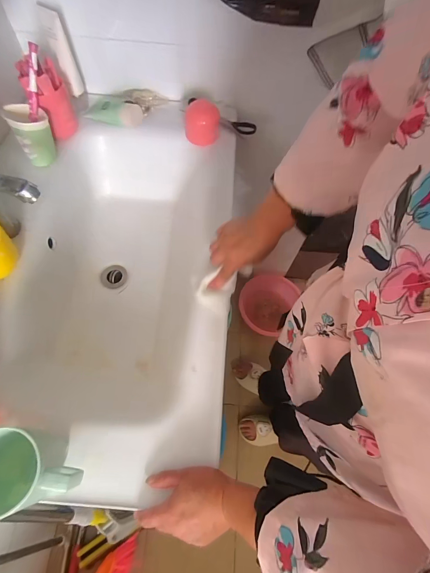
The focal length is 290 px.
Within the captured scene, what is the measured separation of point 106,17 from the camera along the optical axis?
585 mm

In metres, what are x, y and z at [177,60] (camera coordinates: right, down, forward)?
(-0.086, -0.501, 0.668)

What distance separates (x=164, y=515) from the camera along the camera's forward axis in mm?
322

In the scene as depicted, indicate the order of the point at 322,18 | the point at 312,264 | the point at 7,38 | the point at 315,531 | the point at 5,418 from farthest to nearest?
the point at 312,264
the point at 7,38
the point at 322,18
the point at 5,418
the point at 315,531

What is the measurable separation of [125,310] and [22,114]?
1.376ft

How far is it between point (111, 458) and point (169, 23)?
0.785 metres

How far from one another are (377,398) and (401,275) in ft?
0.258

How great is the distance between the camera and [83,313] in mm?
586

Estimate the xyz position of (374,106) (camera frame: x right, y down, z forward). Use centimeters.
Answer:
(14.6, -16.6, 28.0)

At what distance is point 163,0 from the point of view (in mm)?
558

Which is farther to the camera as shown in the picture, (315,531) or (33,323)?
(33,323)

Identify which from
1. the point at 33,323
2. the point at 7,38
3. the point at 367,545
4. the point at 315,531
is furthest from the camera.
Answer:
the point at 7,38

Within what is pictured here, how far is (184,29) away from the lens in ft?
1.991

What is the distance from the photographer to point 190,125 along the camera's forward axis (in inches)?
25.08

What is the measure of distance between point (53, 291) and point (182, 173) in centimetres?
39.7

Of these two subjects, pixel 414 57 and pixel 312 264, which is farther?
pixel 312 264

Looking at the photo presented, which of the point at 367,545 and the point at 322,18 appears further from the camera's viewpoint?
the point at 322,18

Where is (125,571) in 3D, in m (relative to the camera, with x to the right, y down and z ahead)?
(-0.280, 0.891, 0.840)

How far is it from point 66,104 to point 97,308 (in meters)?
0.411

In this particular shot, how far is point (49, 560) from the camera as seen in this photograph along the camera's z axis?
2.668 ft

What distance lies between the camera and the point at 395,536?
8.51 inches

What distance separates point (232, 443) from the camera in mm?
1039

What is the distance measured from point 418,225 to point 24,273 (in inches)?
23.56
